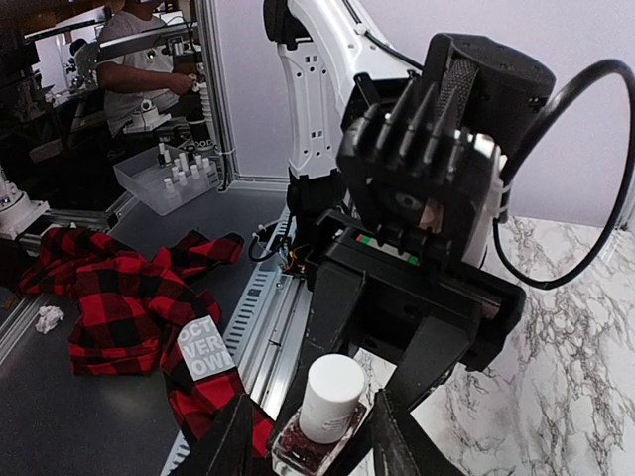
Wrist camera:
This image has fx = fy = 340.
Looking down the gripper's axis, the fingertips are behind the grey tag by 19.9 centimetres.
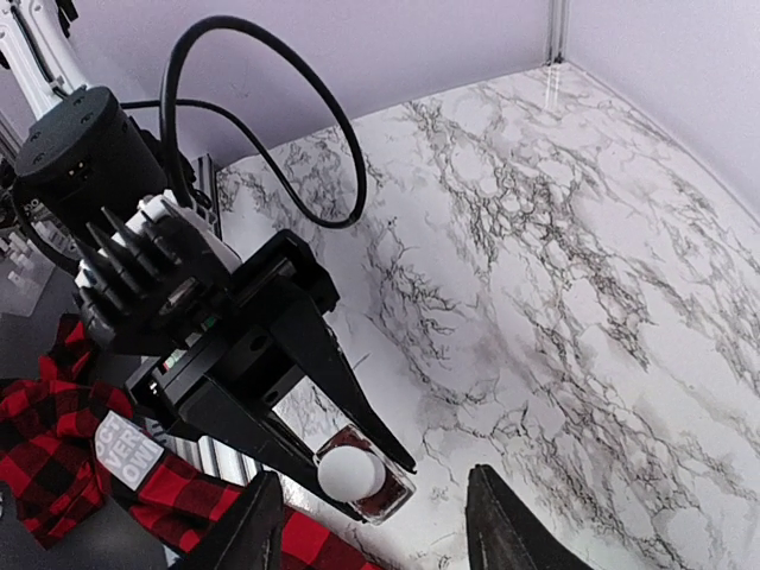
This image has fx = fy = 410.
Looking down the gripper's axis, the fingertips are behind the white cap at (352, 474) by 0.9 centimetres.
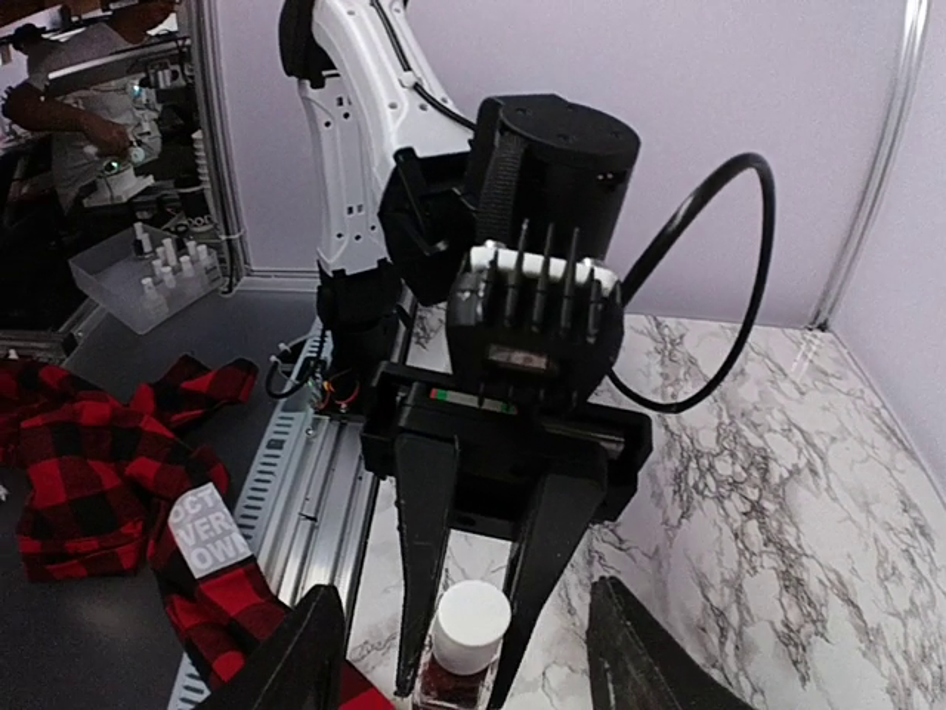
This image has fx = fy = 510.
Looking down the gripper's axis, the fingertips are behind the grey tag by 18.3 centimetres.
